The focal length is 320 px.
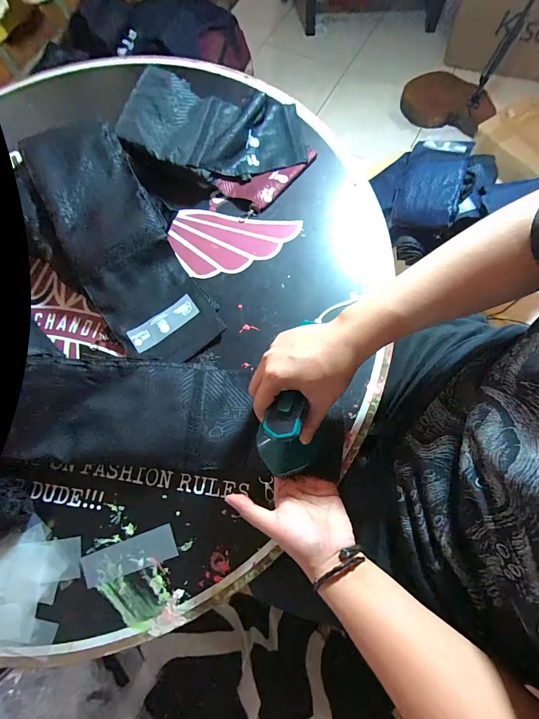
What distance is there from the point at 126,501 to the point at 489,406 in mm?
444

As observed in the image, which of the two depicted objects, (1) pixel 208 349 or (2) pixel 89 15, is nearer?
(1) pixel 208 349

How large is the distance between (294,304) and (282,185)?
0.207 meters

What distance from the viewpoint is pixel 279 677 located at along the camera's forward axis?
61.2 centimetres

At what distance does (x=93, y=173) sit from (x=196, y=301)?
0.252 metres

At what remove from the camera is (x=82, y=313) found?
1.691ft

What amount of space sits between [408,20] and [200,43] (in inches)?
35.49

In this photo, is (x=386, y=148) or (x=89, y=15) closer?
(x=89, y=15)

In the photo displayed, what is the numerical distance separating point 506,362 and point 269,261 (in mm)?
341

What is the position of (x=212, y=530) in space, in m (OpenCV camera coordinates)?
(-0.071, 0.215, 0.406)

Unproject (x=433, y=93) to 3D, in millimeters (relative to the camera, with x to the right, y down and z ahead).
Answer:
(585, -944, 1144)

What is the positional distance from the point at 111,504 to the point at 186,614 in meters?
0.164

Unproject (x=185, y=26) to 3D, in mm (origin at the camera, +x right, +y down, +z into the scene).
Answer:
(-269, -1069, 1081)

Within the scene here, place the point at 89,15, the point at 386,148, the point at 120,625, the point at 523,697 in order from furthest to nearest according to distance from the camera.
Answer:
the point at 386,148 → the point at 89,15 → the point at 120,625 → the point at 523,697

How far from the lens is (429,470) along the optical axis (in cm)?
34.1

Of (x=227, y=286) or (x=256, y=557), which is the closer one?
(x=256, y=557)

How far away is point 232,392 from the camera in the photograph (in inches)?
17.52

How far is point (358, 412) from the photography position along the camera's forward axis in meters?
0.429

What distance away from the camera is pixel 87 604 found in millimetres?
401

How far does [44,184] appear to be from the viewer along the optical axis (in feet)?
1.653

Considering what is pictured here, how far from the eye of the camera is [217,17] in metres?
1.117

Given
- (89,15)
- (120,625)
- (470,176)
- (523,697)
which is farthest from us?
(89,15)

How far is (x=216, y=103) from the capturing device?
1.792 ft
